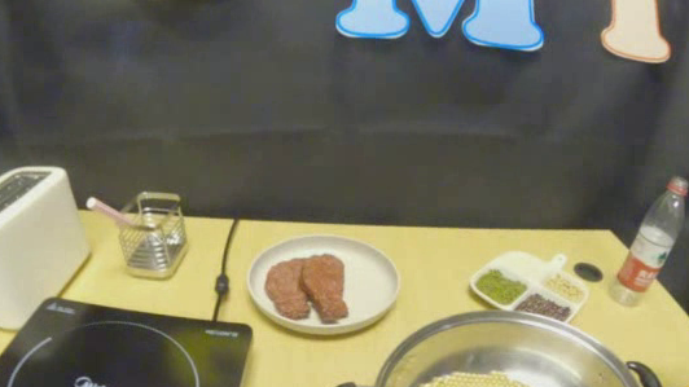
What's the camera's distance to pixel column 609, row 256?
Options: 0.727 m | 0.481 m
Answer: 0.727 m
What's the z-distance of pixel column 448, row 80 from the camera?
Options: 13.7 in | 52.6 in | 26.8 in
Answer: 26.8 in
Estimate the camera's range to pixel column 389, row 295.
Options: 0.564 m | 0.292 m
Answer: 0.564 m
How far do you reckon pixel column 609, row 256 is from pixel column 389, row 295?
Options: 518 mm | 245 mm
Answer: 518 mm
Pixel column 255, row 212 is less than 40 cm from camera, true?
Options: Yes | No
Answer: No
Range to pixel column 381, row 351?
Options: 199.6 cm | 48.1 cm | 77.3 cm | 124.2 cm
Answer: 48.1 cm
